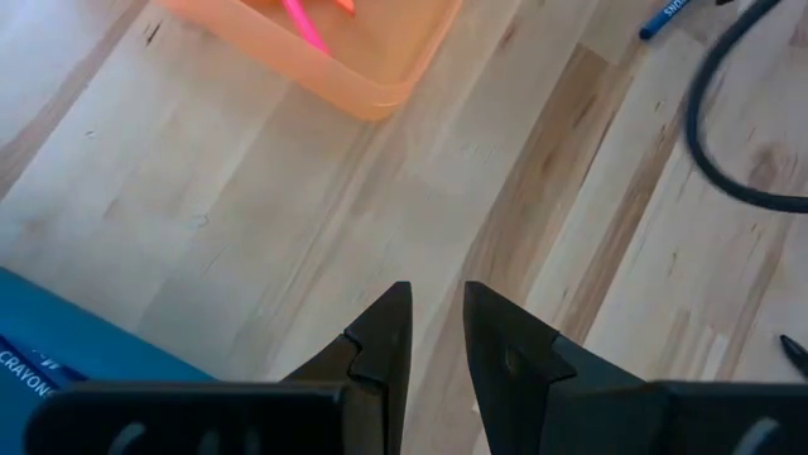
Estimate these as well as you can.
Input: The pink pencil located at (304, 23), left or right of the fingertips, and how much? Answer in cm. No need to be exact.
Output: 7 centimetres to the left, roughly.
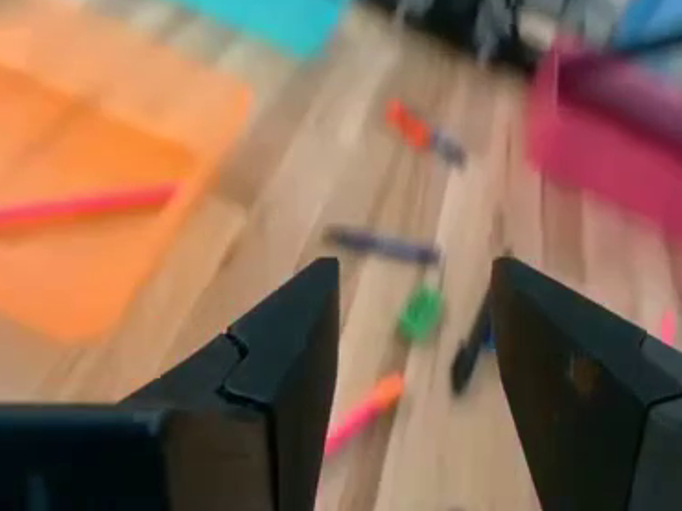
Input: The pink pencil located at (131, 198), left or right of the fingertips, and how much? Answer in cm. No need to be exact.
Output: 16 centimetres to the left, roughly.
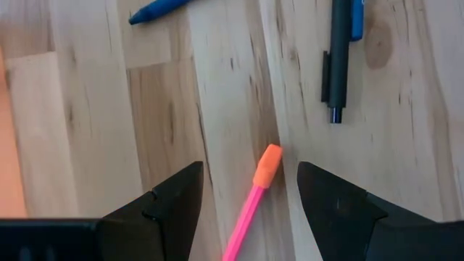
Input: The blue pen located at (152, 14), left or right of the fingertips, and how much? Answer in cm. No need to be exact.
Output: 6 centimetres to the left, roughly.
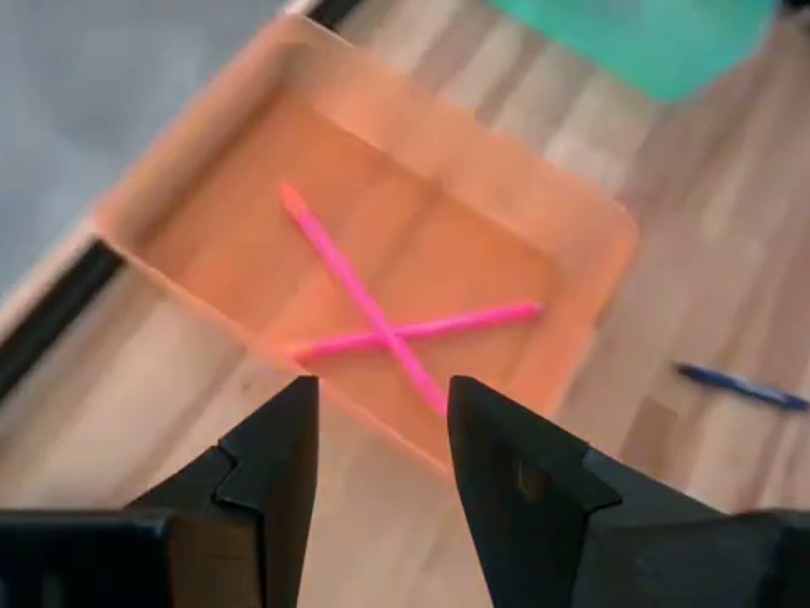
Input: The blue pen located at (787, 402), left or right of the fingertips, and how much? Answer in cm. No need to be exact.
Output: 28 centimetres to the right, roughly.
